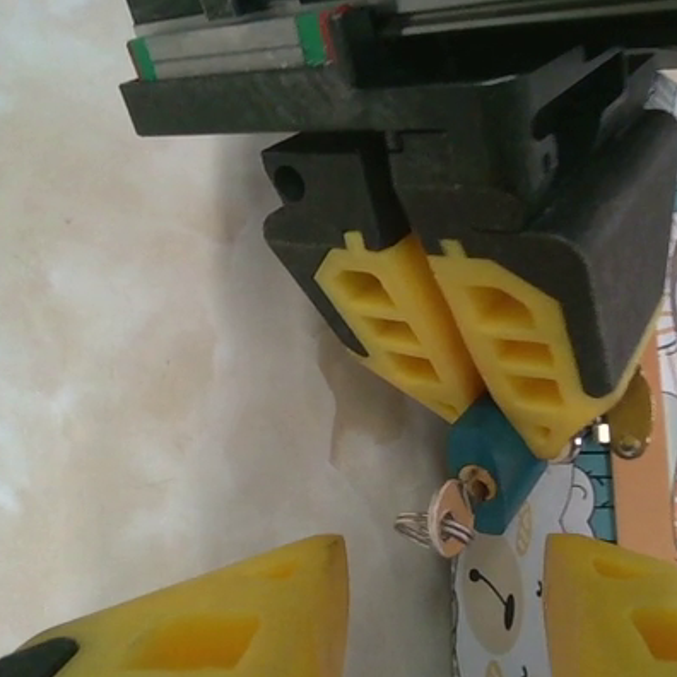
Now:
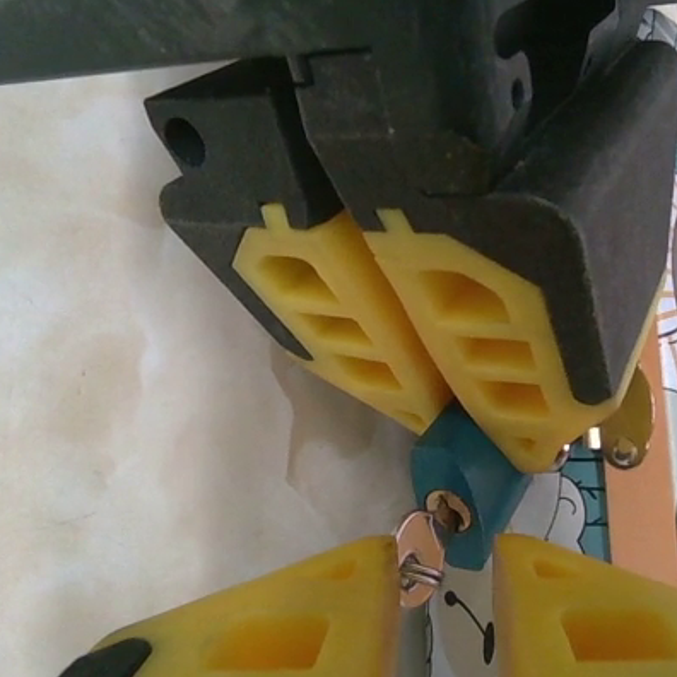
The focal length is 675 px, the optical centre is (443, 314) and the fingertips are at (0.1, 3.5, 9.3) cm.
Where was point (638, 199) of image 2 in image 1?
[638, 237]
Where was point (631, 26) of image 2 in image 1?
[639, 99]
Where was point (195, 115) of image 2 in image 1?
[300, 164]
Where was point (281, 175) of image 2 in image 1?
[362, 210]
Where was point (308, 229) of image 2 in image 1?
[379, 251]
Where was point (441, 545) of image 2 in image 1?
[471, 510]
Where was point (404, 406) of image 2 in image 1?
[441, 397]
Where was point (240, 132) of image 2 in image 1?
[333, 178]
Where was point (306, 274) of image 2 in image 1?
[373, 285]
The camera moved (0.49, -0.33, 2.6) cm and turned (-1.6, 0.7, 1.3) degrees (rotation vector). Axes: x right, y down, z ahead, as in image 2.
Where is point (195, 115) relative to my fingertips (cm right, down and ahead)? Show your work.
Match in image 1: (300, 164)
Lens distortion: small
Corrected for the turn = (300, 164) rotated by (1.6, -0.7, -1.3) degrees = (287, 147)
Parallax in x = 287 - 195 = 92 px
Pixels from centre = 287 - 443 = -156 px
Depth = (focal length · move right - pixels from centre · move ahead) / parallax = (675 · 0.49 - (-156) · 2.6) / 92 = (330.75 - (-405.6)) / 92 = 736.35 / 92 = 8.0 cm
Right of the camera = (x - centre x) · depth / focal length = (195 - 443) · 8.0 / 675 = -2.9 cm
Down from the camera = (y - centre y) · depth / focal length = (115 - 314) · 8.0 / 675 = -2.4 cm
From the fingertips = (right, down, depth) - fingertips = (-2.9, -2.4, 8.0) - (0.1, 3.5, 9.3) = (-3.0, -5.9, -1.3) cm
Between the fingers? no
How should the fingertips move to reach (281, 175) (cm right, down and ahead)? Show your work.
Match in image 1: (362, 210)
Lens distortion: small
Corrected for the turn = (362, 210) rotated by (1.6, -0.7, -1.3) degrees = (351, 192)
Parallax in x = 351 - 281 = 70 px
Pixels from centre = 351 - 443 = -92 px
Depth = (focal length · move right - pixels from centre · move ahead) / parallax = (675 · 0.49 - (-92) · 2.6) / 70 = (330.75 - (-239.2)) / 70 = 569.95 / 70 = 8.1 cm
Right of the camera = (x - centre x) · depth / focal length = (281 - 443) · 8.1 / 675 = -1.9 cm
Down from the camera = (y - centre y) · depth / focal length = (175 - 314) · 8.1 / 675 = -1.7 cm
From the fingertips = (right, down, depth) - fingertips = (-1.9, -1.7, 8.1) - (0.1, 3.5, 9.3) = (-2.0, -5.2, -1.2) cm
Between the fingers? no
